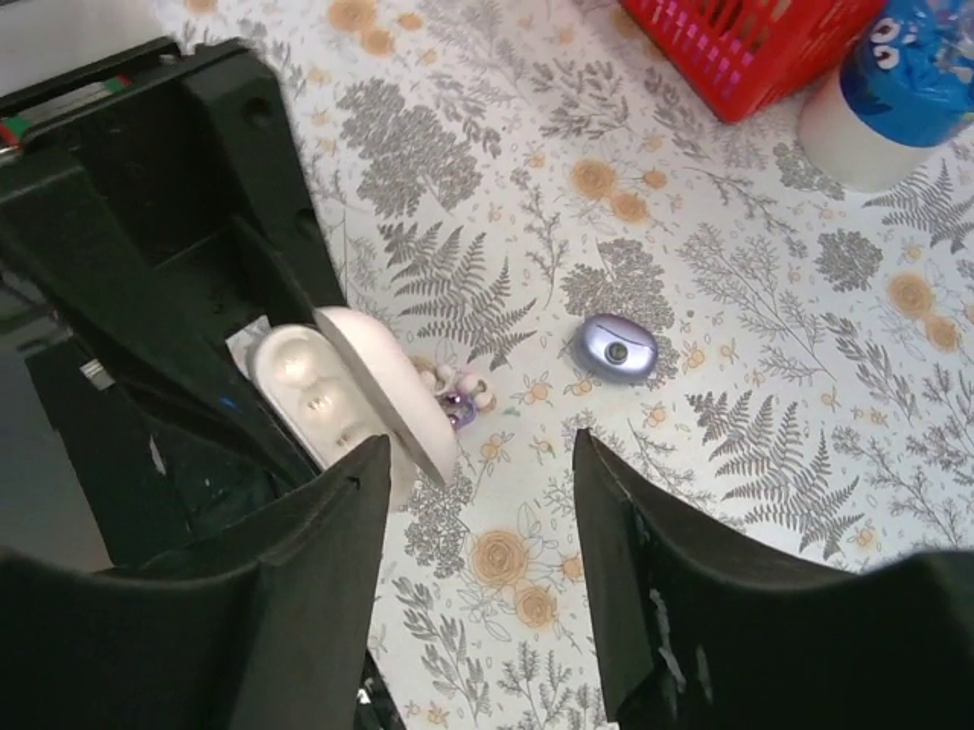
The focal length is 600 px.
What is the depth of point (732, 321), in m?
0.491
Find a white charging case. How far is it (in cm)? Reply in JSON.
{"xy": [343, 387], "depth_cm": 17.9}
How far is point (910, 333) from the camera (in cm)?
49.6
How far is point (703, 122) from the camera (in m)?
0.545
